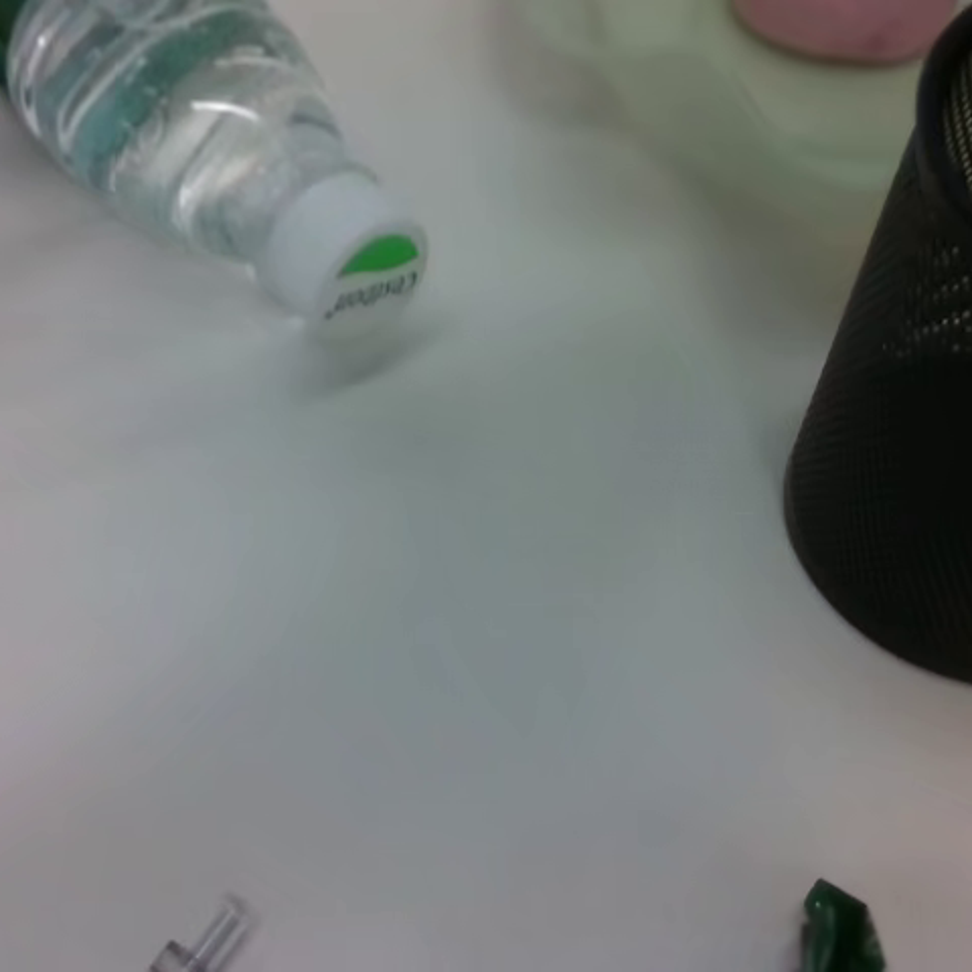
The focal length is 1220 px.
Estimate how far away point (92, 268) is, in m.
0.300
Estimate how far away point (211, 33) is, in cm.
26.8
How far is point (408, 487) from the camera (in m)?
0.266
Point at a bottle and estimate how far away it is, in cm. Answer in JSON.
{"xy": [181, 106], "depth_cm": 26.4}
